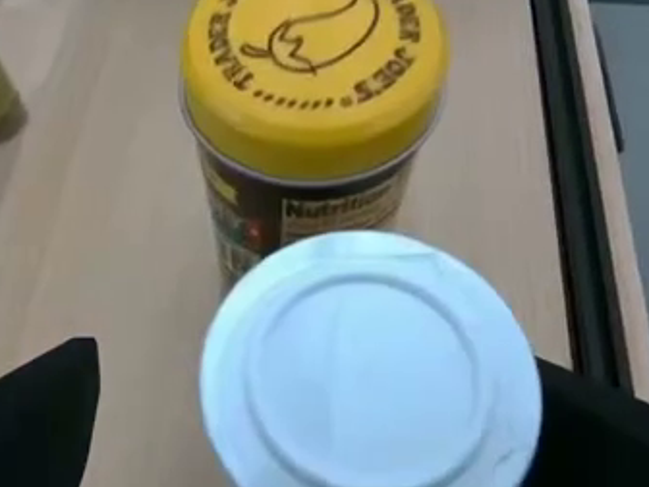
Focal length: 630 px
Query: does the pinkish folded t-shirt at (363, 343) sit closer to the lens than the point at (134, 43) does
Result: I can't tell, because I don't see any pinkish folded t-shirt.
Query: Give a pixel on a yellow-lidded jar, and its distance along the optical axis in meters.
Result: (310, 95), 0.10 metres
